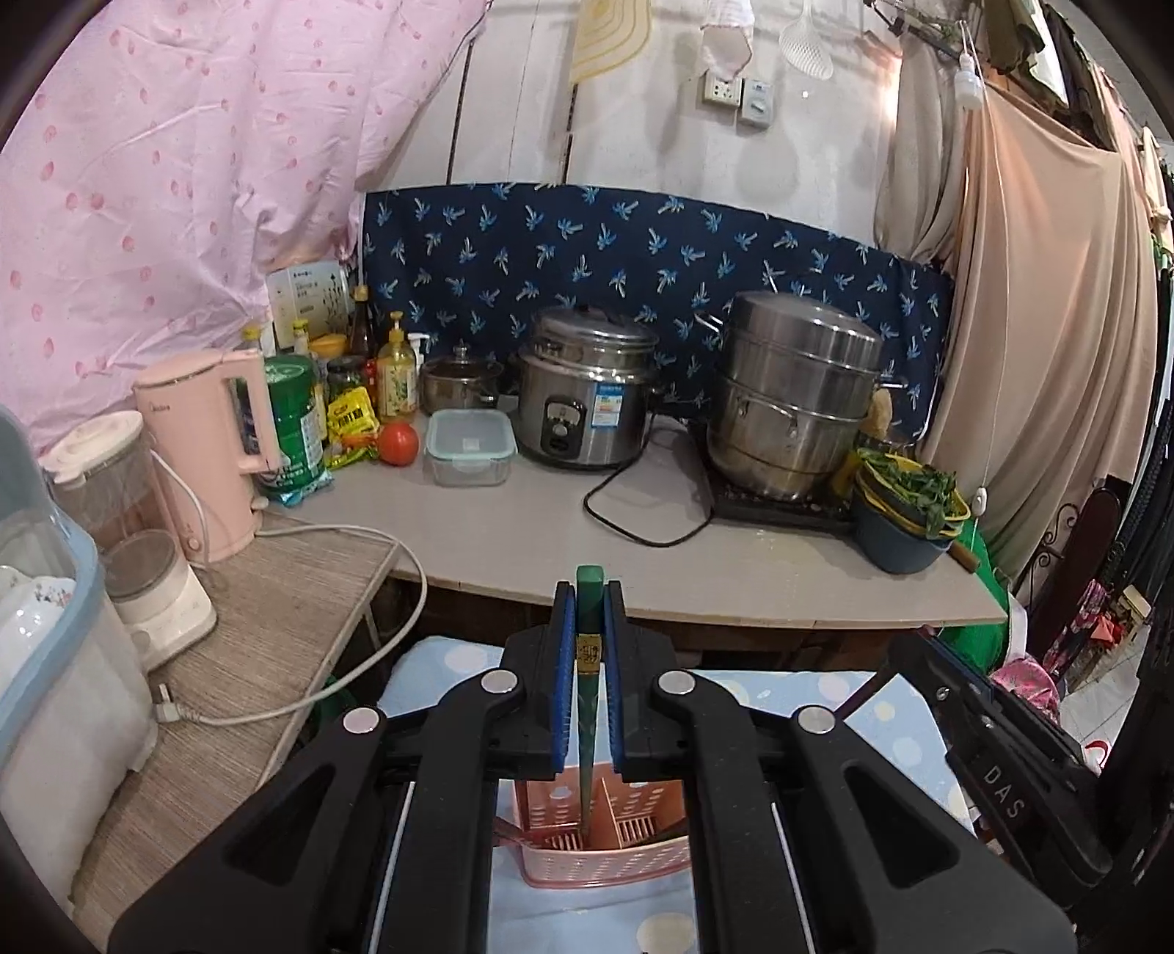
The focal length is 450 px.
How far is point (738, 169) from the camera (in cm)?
85.8
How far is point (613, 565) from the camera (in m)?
0.602
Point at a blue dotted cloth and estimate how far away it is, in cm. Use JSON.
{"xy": [442, 657], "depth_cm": 47.5}
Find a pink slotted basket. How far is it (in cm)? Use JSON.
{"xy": [625, 813], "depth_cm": 30.7}
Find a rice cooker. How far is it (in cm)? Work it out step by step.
Location: (588, 369)
Opposite edges: (520, 383), (652, 391)
Apparent size = sqrt((652 - 520)^2 + (391 - 383)^2) = 132 px
True size: about 23.2 cm
Depth = focal length * true size / apparent size = 450 * 23.2 / 132 = 79.1 cm
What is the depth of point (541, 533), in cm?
64.3
